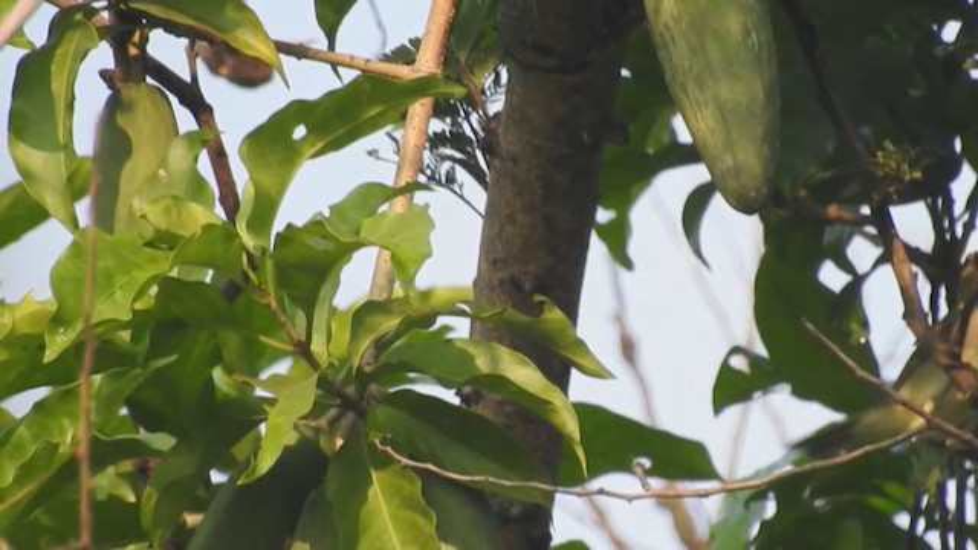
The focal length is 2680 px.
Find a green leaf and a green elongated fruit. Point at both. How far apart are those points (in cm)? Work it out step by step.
Green leaf: pixel (320, 138), depth ≈ 148.6 cm
Green elongated fruit: pixel (129, 148), depth ≈ 151.8 cm
Difference in the image plane ≈ 11.0 cm
Depth difference = 151.8 − 148.6 = 3.2 cm
Distance = √(difference in the image plane² + depth difference²) = √(11.0² + 3.2²) = 11.5 cm
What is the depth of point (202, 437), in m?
1.513
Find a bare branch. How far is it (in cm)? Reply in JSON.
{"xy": [657, 492], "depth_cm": 152.0}
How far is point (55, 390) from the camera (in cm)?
151.9
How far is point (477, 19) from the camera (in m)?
1.728
